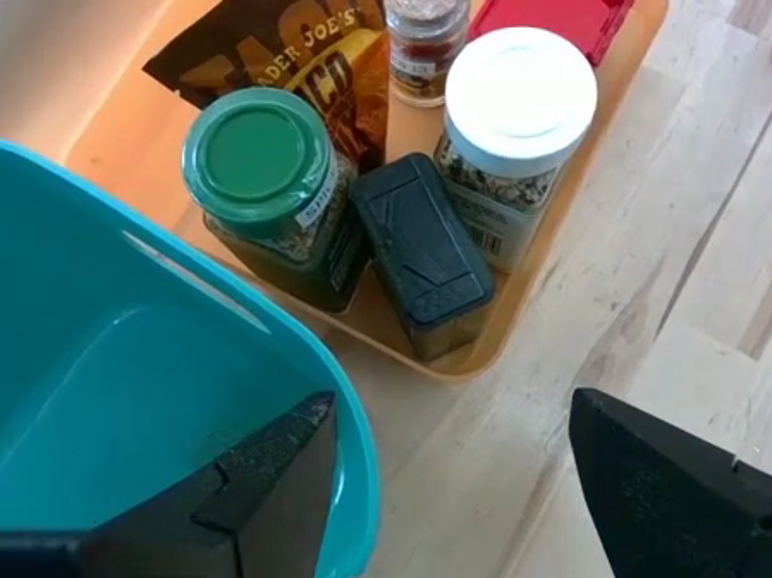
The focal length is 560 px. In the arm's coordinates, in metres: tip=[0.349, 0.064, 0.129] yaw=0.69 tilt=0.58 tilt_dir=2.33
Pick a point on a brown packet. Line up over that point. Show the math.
Brown packet: pixel (300, 69)
Where the gripper would land: (442, 431)
Gap right in the picture ≈ -0.049 m
Gap up in the picture ≈ 0.121 m
Picture right, in the arm's axes = (cos(yaw), sin(yaw)) = (cos(0.69), sin(0.69)) = (0.771, 0.637)
Picture up, in the arm's axes = (-sin(yaw), cos(yaw)) = (-0.637, 0.771)
Move = gap right · picture right + gap up · picture up = -0.049 · (0.771, 0.637) + 0.121 · (-0.637, 0.771) = (-0.115, 0.062) m
Target = tip + move = (0.349, 0.064) + (-0.115, 0.062) = (0.234, 0.126) m
Length of the move = √((-0.115)² + 0.062²) = 0.131 m
Lined up to begin with (within 0.02 m)? 0.131 ≥ 0.02, so no
